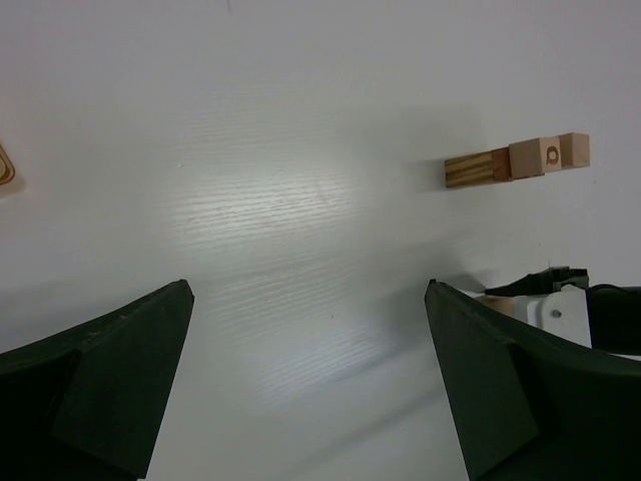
Exercise: find the lateral displacement from the fingertips to the tan cube near (537, 155). Use mm. 188 millimetres to the right.
Is the tan cube near (537, 155) still farther away than 98 millimetres along the line the tool tip is pointing? Yes.
